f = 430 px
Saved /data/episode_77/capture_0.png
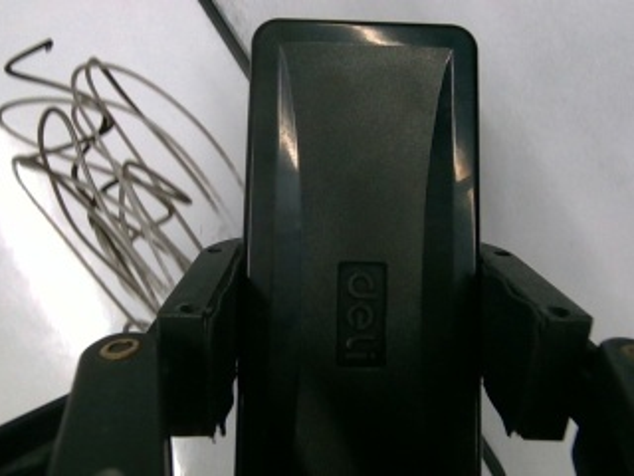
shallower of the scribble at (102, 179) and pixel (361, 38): pixel (361, 38)
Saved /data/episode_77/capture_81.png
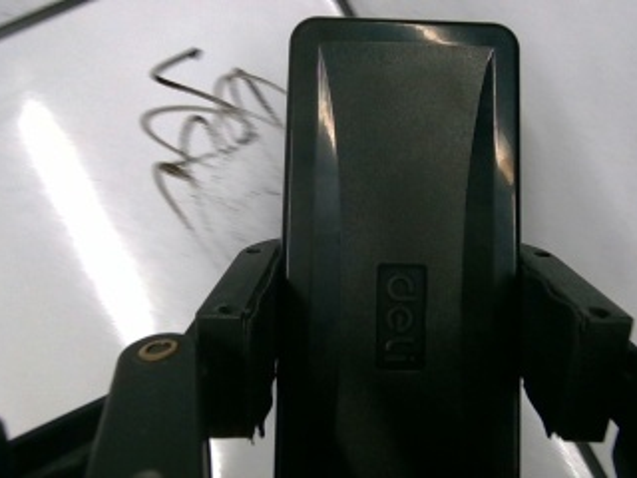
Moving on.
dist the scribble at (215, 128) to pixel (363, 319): 3 inches
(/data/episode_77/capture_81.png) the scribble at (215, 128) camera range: 5 inches
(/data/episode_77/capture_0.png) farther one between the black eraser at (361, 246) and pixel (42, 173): pixel (42, 173)
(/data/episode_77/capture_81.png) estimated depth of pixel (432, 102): 3 inches
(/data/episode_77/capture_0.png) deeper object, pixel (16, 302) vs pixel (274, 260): pixel (16, 302)
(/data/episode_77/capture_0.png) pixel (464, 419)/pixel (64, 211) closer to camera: pixel (464, 419)
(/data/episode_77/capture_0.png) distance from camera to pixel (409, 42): 3 inches
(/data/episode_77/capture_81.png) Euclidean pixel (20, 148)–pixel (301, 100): 3 inches
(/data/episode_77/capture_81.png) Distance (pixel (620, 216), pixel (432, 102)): 3 inches
